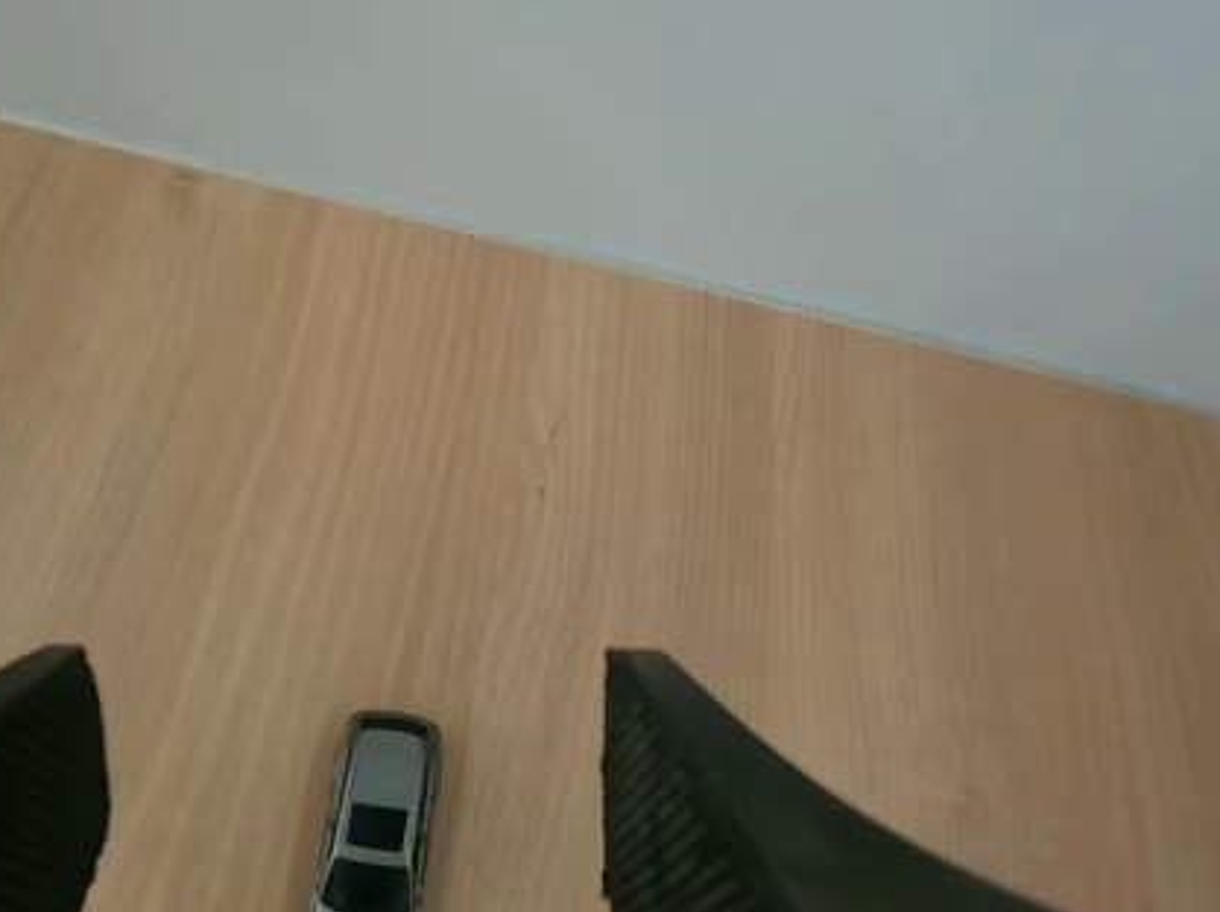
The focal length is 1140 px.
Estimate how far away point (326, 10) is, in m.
0.333
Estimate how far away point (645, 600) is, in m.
0.339
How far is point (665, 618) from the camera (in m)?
0.337
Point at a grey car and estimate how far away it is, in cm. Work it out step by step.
Location: (387, 776)
Edge pixels: (324, 849), (425, 864)
Apparent size = sqrt((425 - 324)^2 + (864 - 849)^2) = 102 px
True size ≈ 2.4 cm
Distance = focal length * true size / apparent size = 1140 * 2.4 / 102 = 26.8 cm
